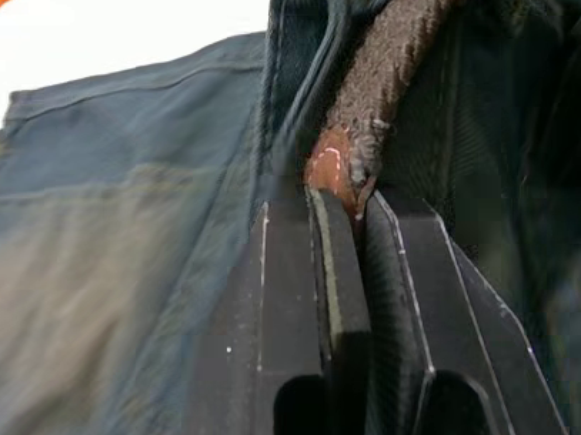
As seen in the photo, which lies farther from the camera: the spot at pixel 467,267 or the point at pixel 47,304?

the point at pixel 47,304

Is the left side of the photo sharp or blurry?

Rather blurry

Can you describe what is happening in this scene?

Dark gripper jaws are reaching up from the bottom of the view to the reddish-brown tip of a rough brown strip. Around them is blue fabric that looks like denim, with a faded tan area on the left and darker folds on the right.

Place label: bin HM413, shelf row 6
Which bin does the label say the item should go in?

The label says it should go in bin HM413.

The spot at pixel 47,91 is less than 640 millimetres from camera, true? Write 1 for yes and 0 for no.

1

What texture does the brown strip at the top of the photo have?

Rough and fuzzy

